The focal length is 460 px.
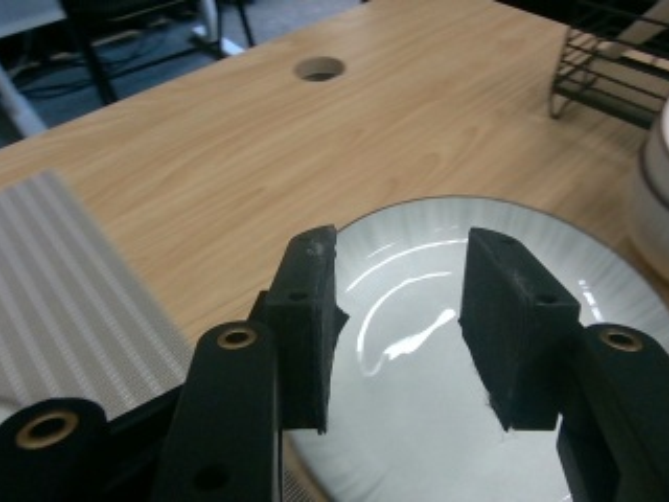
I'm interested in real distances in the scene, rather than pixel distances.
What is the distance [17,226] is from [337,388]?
0.831ft

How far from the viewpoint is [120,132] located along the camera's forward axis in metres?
0.385

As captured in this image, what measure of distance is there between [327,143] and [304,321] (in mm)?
299

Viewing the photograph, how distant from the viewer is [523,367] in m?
0.076

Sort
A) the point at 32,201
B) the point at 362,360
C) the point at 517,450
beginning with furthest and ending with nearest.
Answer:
the point at 32,201
the point at 362,360
the point at 517,450

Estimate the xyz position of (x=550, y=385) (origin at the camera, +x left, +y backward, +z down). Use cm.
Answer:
(-3.7, -7.6, 2.3)

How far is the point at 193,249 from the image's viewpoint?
0.960 ft

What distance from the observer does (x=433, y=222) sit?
253 millimetres

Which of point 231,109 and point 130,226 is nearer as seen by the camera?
point 130,226

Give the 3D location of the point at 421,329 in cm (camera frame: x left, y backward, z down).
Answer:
(-4.4, -22.9, 4.0)

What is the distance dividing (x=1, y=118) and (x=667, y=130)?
1.932m

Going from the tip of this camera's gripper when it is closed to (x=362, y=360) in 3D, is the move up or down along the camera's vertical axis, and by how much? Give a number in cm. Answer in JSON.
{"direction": "down", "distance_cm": 4.5}

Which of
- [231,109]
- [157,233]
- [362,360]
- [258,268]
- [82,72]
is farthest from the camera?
[82,72]

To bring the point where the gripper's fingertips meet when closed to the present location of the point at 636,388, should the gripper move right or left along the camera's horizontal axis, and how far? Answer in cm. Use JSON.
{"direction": "right", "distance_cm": 2.4}

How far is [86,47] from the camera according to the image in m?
1.164

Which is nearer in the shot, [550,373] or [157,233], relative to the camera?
[550,373]

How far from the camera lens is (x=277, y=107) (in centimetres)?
39.6

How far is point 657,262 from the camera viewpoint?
0.224m

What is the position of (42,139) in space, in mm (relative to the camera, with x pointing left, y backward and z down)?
(239, -385, -92)

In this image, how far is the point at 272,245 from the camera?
0.951 feet

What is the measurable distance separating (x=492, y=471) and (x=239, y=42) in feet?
6.479

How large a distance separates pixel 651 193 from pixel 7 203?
0.405 metres

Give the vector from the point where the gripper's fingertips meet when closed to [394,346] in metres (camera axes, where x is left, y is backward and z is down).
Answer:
(-0.014, -0.111, 0.039)

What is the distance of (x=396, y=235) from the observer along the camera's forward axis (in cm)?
25.1

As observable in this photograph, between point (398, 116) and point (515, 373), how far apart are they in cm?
33.0

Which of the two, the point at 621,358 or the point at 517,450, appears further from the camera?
the point at 517,450

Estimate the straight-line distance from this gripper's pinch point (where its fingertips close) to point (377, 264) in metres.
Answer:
0.134
